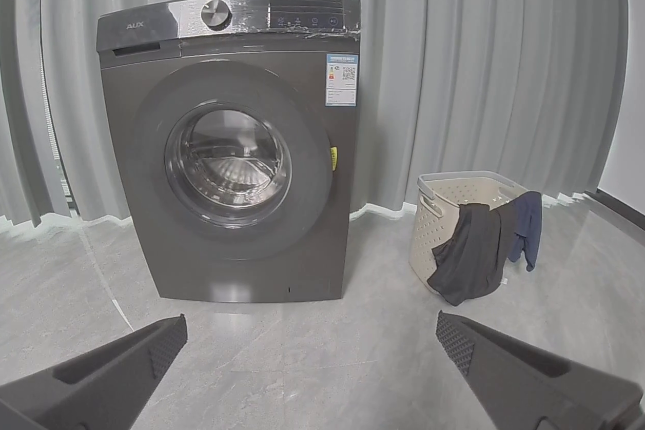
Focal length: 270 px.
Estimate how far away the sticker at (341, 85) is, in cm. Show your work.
Physical span ~ 10.9 cm
Endpoints: (341, 105), (342, 53)
Span in the image = sqrt((342 - 341)**2 + (105 - 53)**2) = 52 px
Depth = focal length * physical span / span in the image = 270 * 10.9 / 52 = 56.6 cm
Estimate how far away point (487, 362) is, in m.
0.06
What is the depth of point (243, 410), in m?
0.49
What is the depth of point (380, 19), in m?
0.98
